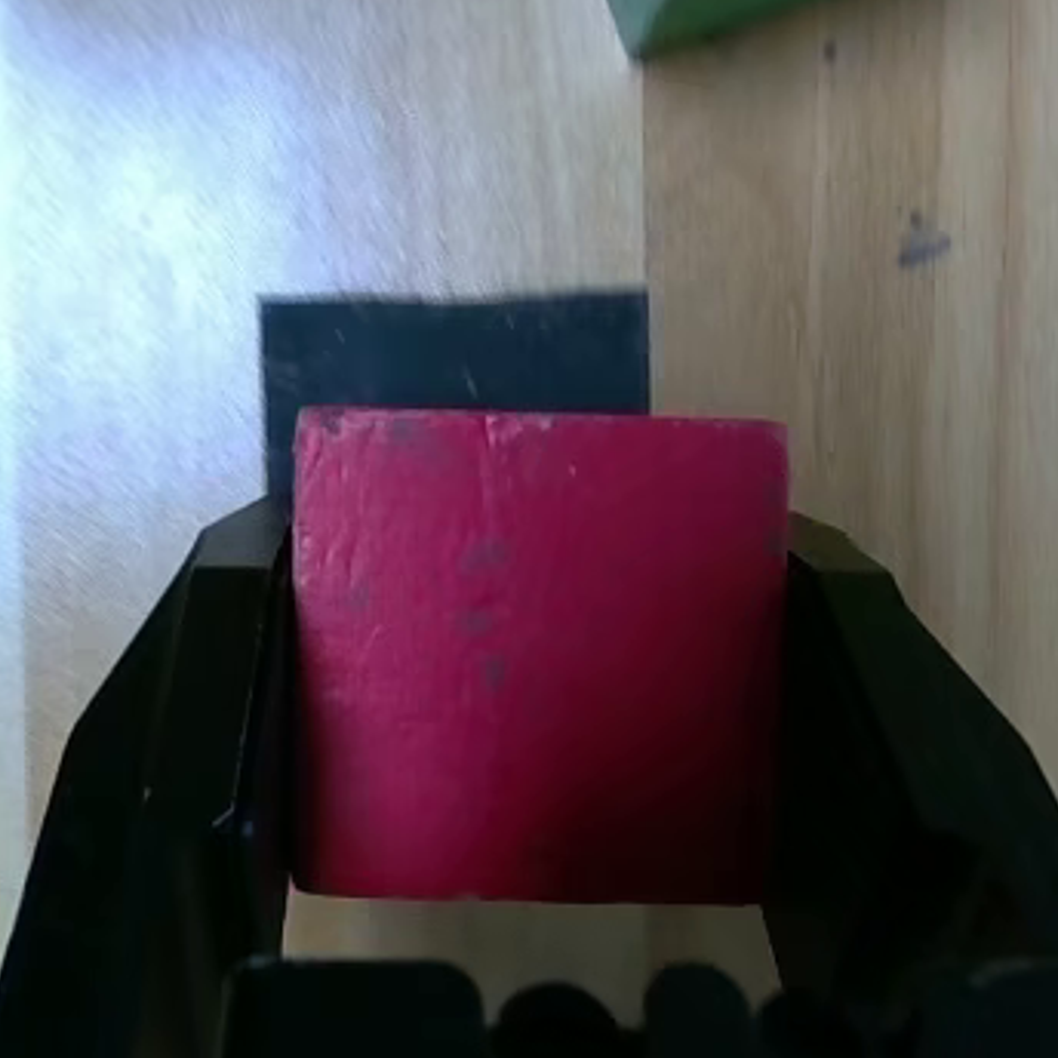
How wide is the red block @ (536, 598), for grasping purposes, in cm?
About 4 cm, judging by the image.
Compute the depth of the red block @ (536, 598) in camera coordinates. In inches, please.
4 in or so.
